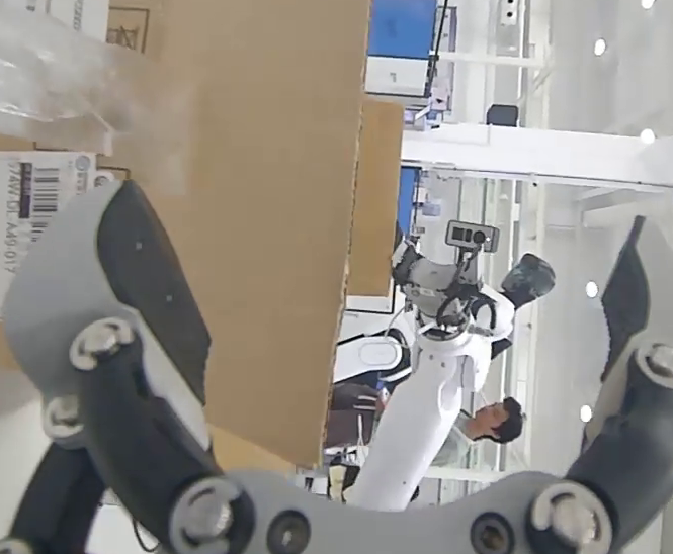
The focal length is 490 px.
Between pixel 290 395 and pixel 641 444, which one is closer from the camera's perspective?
pixel 641 444

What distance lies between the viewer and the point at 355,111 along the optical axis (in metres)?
0.164

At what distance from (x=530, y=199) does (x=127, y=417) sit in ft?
23.544

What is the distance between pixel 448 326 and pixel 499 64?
6583mm

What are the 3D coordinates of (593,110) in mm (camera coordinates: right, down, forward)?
(3493, -2230, 5994)

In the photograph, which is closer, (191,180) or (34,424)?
(191,180)

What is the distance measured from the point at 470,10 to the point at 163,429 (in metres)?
7.190

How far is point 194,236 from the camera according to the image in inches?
7.89

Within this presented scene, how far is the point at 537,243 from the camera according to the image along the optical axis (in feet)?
21.426

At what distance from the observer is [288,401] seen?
0.183 m

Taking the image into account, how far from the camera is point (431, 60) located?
4.946m

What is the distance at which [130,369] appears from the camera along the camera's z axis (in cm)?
8.0

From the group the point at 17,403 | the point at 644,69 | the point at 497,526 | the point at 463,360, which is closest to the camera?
the point at 497,526

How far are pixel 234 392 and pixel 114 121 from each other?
0.128m

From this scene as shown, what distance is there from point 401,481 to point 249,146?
0.627 m

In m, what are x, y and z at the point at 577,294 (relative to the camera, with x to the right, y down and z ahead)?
(3.205, 0.260, 6.265)

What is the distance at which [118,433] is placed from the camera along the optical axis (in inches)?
2.91

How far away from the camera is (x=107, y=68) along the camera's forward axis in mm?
213

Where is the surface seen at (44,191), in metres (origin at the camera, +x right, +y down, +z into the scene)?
(-0.129, -0.038, 0.219)

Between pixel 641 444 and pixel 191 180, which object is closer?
pixel 641 444

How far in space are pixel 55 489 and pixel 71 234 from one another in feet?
0.136

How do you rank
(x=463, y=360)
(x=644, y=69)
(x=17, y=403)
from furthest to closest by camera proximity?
(x=644, y=69) → (x=463, y=360) → (x=17, y=403)

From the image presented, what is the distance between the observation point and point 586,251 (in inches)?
245.37
